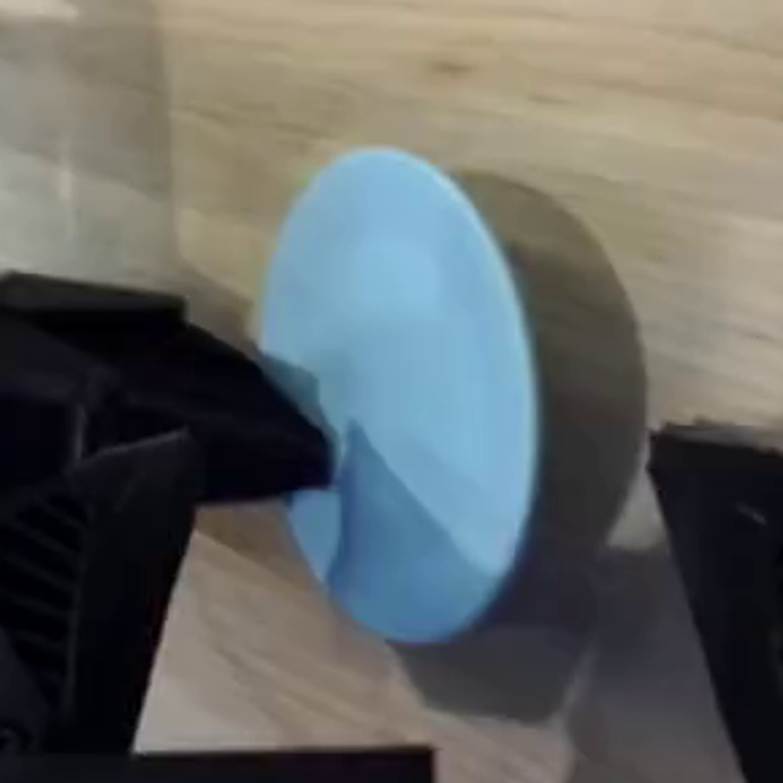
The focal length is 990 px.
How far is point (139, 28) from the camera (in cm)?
32.1
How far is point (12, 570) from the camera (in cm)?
14.5
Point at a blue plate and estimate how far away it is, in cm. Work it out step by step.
Location: (396, 342)
Endpoints: (365, 150), (442, 637)
Apparent size = sqrt((442 - 365)**2 + (637 - 150)**2) = 493 px
Real size ~ 11.3 cm
Distance from the camera = focal length * real size / apparent size = 990 * 11.3 / 493 = 22.7 cm
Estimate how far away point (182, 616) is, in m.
0.30
